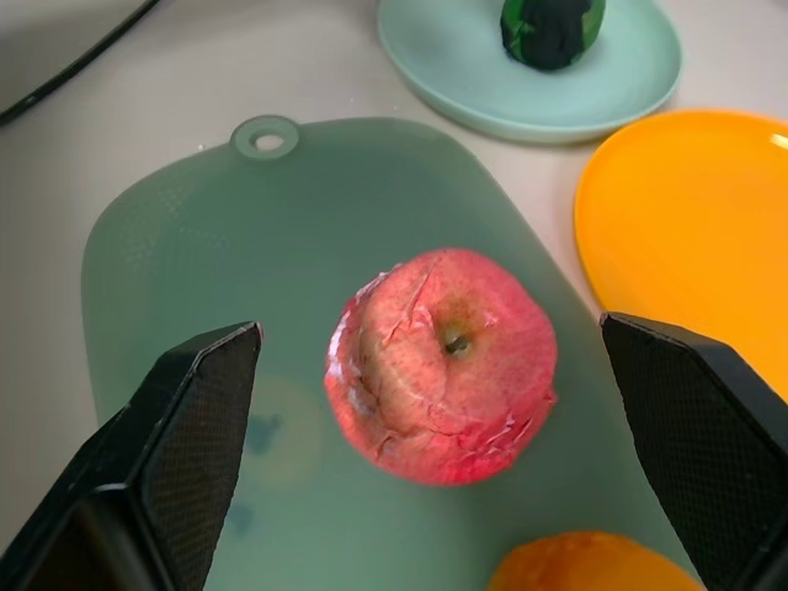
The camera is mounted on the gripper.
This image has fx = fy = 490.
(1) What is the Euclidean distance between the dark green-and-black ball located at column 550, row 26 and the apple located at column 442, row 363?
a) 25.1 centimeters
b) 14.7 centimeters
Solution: a) 25.1 centimeters
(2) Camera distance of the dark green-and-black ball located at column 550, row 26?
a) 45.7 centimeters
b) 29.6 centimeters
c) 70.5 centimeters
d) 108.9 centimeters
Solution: b) 29.6 centimeters
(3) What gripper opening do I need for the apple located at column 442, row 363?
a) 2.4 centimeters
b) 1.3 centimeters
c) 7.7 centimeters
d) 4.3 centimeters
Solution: c) 7.7 centimeters
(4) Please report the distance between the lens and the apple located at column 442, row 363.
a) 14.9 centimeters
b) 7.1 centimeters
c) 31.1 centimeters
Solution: a) 14.9 centimeters
